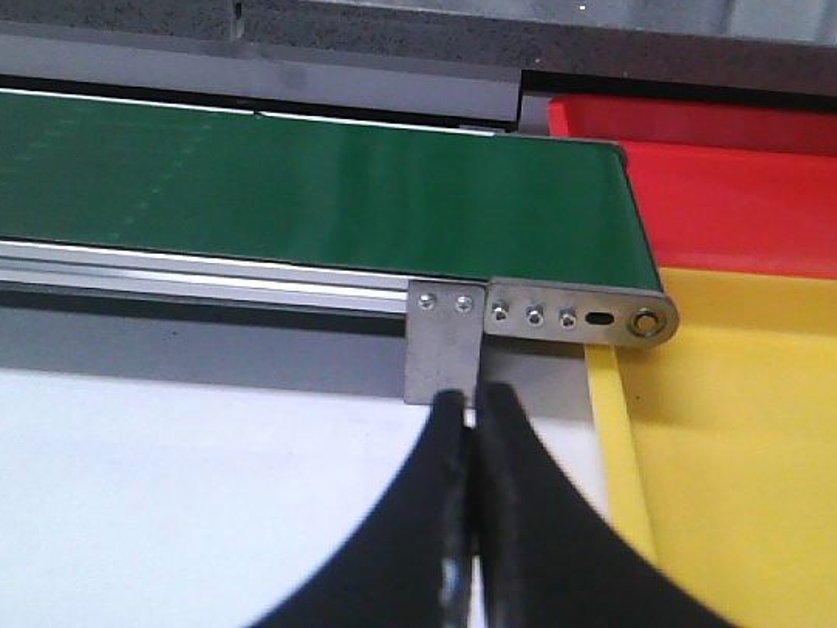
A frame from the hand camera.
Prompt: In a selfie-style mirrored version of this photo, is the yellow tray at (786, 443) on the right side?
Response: No

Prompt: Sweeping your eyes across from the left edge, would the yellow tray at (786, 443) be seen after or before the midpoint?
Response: After

